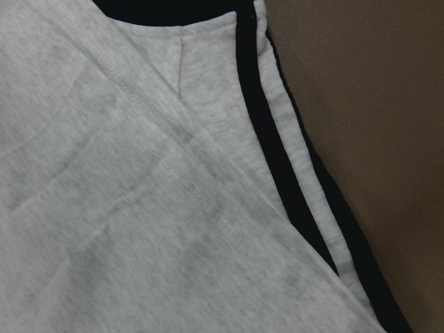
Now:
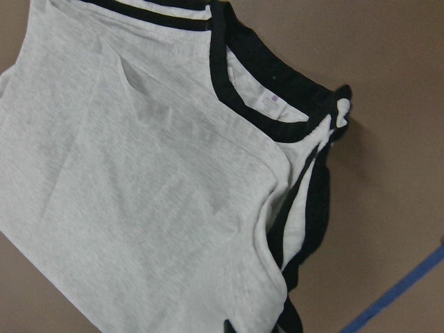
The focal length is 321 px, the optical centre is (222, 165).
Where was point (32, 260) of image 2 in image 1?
out of view
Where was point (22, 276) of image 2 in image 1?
out of view
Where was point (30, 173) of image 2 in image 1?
out of view
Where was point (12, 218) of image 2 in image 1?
out of view
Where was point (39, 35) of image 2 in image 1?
out of view
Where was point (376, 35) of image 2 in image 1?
out of view
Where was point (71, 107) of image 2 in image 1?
out of view
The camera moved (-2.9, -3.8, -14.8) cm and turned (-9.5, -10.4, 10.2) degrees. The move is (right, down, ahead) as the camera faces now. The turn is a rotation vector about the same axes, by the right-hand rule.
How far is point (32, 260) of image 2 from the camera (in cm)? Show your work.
In image 1: out of view, so can't triangulate
Depth by eye ~ 42.6 cm
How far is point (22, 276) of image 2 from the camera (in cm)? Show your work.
In image 1: out of view, so can't triangulate
Depth by eye ~ 43.6 cm
